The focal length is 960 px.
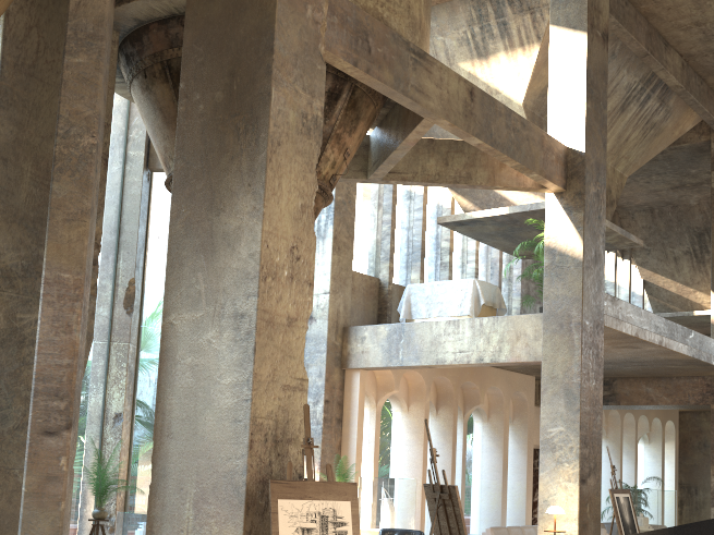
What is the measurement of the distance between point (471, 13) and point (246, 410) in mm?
10653

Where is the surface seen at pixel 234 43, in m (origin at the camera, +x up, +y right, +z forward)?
(1.81, -0.98, 8.01)

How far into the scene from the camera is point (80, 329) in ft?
25.3

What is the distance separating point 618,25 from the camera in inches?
607

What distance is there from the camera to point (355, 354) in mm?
15925

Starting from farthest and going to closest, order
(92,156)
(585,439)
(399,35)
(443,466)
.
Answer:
(443,466)
(585,439)
(399,35)
(92,156)

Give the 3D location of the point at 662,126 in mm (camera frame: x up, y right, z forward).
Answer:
(2802, 6111, 19201)

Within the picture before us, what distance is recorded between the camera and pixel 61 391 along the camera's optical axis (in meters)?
7.57

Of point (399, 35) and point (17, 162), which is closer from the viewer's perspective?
point (17, 162)

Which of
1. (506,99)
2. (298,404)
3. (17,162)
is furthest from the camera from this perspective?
(506,99)

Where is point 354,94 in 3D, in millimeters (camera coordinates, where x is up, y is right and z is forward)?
(1962, -17, 11149)

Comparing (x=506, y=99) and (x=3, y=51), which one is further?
(x=506, y=99)

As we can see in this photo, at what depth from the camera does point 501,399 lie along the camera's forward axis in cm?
1963

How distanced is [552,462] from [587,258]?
9.45ft

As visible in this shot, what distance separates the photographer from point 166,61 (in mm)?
10753

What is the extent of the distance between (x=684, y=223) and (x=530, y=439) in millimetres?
8245

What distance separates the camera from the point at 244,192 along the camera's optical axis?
24.9ft

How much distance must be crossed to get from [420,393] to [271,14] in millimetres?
10742

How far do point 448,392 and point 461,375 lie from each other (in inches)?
17.9

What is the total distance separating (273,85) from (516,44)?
907cm

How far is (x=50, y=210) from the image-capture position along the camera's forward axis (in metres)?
7.86

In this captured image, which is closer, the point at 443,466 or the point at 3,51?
the point at 3,51

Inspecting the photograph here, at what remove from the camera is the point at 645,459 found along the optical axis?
86.9 feet
